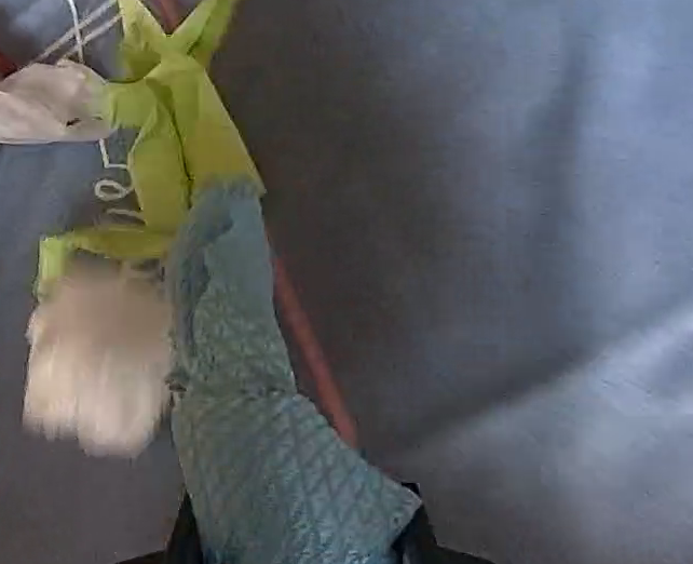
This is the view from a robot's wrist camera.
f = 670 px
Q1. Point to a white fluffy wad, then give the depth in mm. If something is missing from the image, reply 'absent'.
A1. (x=98, y=377), 174 millimeters

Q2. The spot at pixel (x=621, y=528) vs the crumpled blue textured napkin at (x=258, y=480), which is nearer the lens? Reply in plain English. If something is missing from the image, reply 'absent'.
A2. Should be the crumpled blue textured napkin at (x=258, y=480).

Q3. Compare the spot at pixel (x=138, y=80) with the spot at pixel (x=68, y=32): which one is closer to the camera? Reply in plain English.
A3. That would be the spot at pixel (x=138, y=80).

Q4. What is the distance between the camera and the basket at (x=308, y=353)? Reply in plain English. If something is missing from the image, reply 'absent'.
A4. absent

